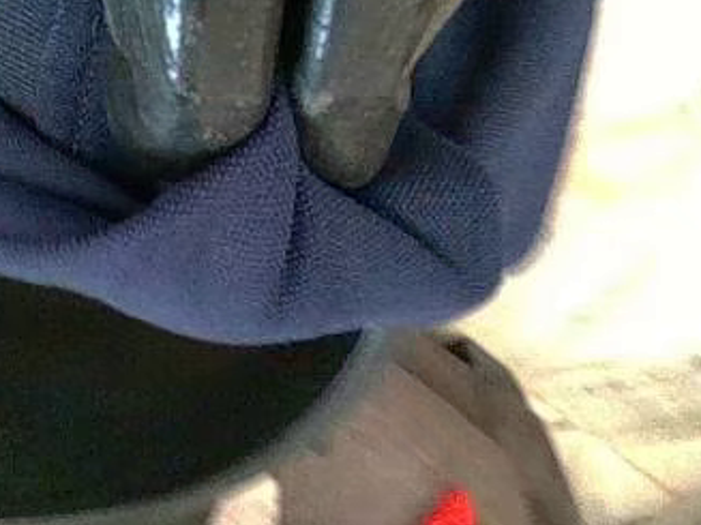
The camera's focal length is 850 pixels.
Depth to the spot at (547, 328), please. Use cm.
115.2

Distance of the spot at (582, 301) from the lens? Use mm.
1125

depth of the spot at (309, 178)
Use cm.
9.0

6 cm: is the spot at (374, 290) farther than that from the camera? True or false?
True

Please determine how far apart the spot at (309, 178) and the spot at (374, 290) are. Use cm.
1.6

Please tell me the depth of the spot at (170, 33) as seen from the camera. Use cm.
6.4

